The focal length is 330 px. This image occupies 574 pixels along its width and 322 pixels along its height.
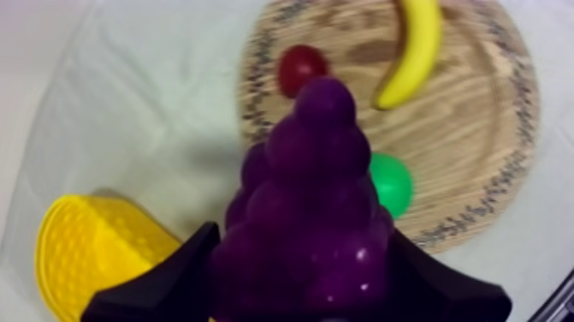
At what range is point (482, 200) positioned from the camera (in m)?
0.304

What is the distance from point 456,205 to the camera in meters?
0.313

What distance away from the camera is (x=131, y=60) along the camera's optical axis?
0.369 m

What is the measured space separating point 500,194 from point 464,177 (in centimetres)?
4.8

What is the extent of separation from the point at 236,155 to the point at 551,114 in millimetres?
365

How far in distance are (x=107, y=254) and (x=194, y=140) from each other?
224 millimetres

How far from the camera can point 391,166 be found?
0.276m

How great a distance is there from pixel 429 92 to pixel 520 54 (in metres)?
0.119

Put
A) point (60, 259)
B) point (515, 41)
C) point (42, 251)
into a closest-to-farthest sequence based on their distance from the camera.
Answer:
point (515, 41)
point (42, 251)
point (60, 259)

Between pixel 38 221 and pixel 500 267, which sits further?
pixel 38 221

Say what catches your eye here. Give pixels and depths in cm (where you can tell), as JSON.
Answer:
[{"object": "grapes", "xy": [311, 206]}, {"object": "basket", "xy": [85, 258], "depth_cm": 39.4}, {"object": "round wooden board", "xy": [478, 163], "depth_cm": 30.5}]

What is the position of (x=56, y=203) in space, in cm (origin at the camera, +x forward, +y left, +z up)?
(28.5, 24.2, -4.4)

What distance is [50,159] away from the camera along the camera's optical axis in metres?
0.417

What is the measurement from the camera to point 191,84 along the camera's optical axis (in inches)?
14.09

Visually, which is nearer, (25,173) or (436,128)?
(436,128)

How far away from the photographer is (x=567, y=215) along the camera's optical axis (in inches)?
11.44

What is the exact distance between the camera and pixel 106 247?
40.8 centimetres

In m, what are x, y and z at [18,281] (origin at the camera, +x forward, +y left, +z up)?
(0.479, 0.553, -0.246)
